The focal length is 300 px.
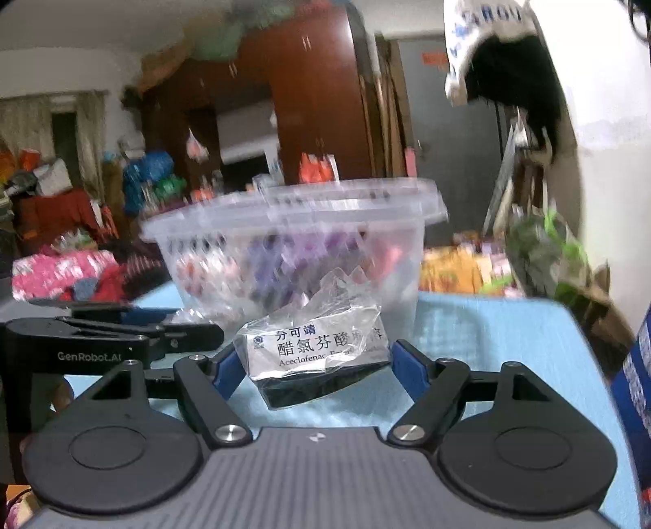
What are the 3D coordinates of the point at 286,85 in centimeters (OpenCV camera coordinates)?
(-31.5, -159.8, 224.3)

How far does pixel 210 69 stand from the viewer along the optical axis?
2.41 meters

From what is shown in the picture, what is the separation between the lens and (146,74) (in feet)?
8.82

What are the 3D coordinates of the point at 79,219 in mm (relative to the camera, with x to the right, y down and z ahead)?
(-2508, -545, 2356)

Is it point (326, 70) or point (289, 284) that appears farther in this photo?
point (326, 70)

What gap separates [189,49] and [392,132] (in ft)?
7.78

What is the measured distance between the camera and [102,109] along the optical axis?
2.72 metres

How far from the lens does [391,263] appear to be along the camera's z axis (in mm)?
210

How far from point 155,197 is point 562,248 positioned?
3.33 meters

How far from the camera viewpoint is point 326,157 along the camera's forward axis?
2.35m

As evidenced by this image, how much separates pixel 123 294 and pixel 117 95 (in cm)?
371.2

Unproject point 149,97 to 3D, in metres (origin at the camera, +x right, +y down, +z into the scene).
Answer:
(-2.107, -2.120, 2.795)

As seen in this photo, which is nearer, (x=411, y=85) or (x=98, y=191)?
(x=411, y=85)

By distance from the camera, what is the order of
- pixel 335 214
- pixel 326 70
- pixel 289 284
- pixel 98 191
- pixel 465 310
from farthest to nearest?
pixel 98 191, pixel 326 70, pixel 465 310, pixel 289 284, pixel 335 214

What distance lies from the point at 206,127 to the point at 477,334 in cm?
361.9

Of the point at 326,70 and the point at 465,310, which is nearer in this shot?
the point at 465,310

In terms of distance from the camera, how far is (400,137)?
7.982 ft

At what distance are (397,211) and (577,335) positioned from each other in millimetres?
225

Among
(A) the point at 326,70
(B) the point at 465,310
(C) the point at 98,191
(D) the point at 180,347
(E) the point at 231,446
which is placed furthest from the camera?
(C) the point at 98,191

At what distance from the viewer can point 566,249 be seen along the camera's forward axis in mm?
499

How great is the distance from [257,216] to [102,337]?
0.13 meters

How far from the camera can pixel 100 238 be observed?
2685 mm

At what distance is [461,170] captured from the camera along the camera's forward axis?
7.492 ft
